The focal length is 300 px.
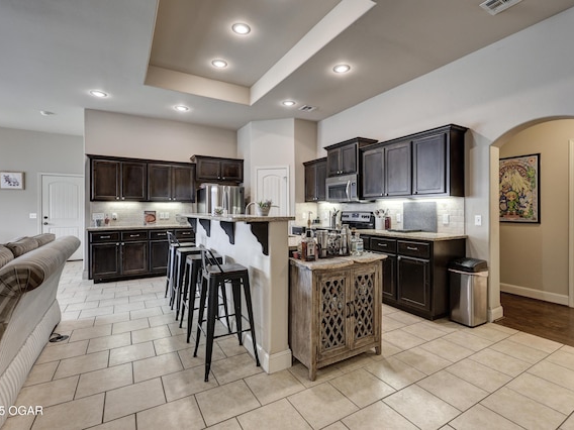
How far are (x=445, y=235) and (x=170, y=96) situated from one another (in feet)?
15.0

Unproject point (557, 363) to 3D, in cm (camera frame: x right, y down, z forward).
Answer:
(225, 124, 246)

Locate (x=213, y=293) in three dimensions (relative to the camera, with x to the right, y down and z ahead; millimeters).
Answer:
(-579, 620, 2395)

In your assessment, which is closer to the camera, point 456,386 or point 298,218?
point 456,386

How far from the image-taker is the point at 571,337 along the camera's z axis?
9.67ft

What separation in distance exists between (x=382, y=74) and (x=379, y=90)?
58cm

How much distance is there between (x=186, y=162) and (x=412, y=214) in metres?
4.61

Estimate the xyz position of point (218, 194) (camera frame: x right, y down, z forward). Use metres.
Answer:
(-1.34, -0.41, 5.97)

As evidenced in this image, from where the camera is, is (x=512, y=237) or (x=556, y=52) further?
(x=512, y=237)

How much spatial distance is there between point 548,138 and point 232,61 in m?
4.53

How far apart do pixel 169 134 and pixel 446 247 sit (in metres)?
5.54

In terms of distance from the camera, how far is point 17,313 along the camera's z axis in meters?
1.88

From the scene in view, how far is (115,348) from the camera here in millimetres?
2830

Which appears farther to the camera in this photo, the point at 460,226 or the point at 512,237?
the point at 512,237

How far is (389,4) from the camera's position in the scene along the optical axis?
8.98ft

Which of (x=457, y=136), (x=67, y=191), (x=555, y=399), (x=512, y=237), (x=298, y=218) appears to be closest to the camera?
(x=555, y=399)

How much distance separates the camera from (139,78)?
426 cm

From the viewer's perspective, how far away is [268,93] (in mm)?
4728

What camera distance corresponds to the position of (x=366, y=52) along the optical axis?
11.7ft

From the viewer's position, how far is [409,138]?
404 centimetres

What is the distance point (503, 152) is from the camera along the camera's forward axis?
4.67 meters

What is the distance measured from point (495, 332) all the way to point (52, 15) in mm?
5442

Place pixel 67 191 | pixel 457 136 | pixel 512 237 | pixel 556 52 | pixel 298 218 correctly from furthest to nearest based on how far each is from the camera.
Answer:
pixel 67 191 → pixel 298 218 → pixel 512 237 → pixel 457 136 → pixel 556 52
